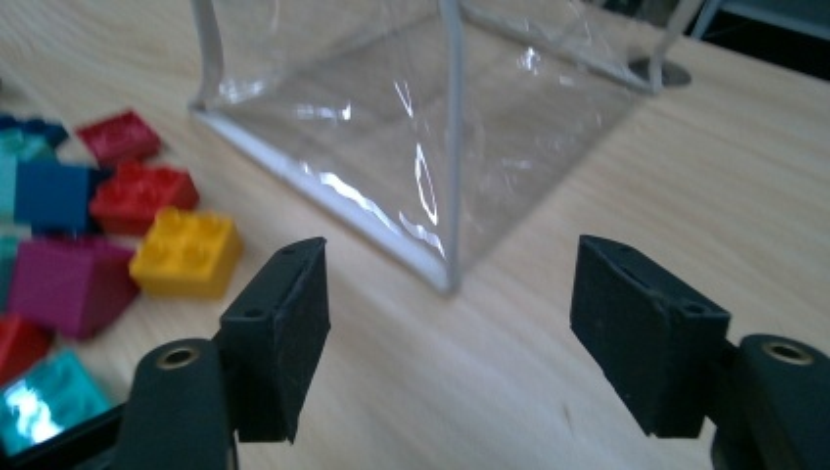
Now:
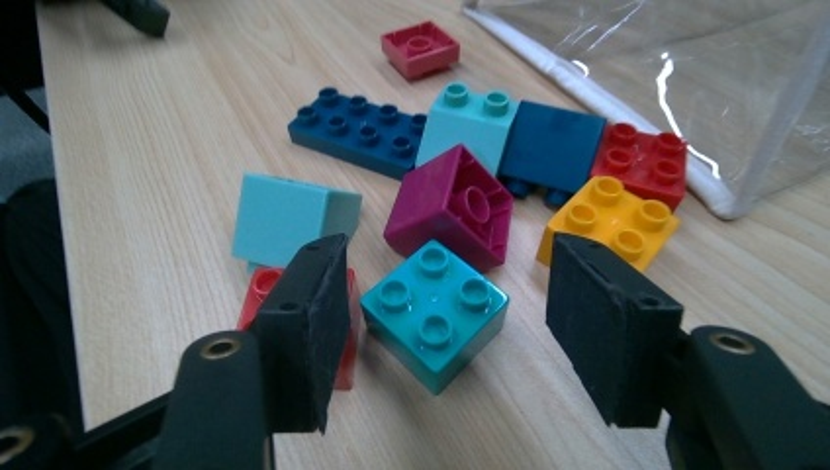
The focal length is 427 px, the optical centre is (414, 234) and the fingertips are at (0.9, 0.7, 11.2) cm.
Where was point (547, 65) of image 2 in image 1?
[278, 168]
